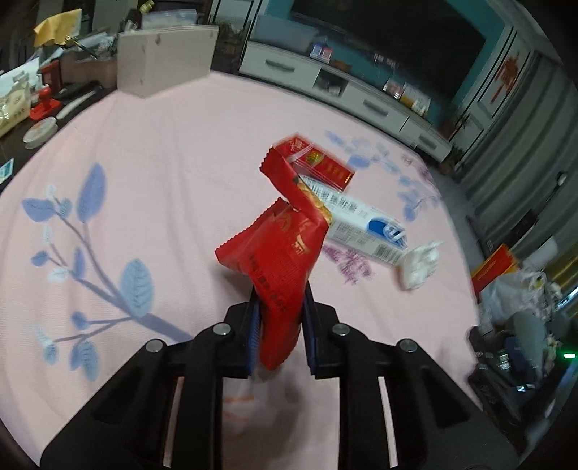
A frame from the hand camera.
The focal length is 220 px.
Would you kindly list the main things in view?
Black gripper fingers, red wrapper-like items, pale blue-grey packet, small crumpled white item, leaf-patterned tablecloth
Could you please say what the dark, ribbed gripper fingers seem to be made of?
Black plastic or rubber
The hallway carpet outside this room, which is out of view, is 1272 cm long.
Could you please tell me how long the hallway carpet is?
The hallway carpet is 1272 cm long.
How far away from the viewer does the spot at (208, 317) sit (centimetres)? Just the number.
13.2
Camera distance of the red wrapper near (274, 260) (centimetres)? Just the number.
9.7
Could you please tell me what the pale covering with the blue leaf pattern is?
It looks like a tablecloth spread over a table.
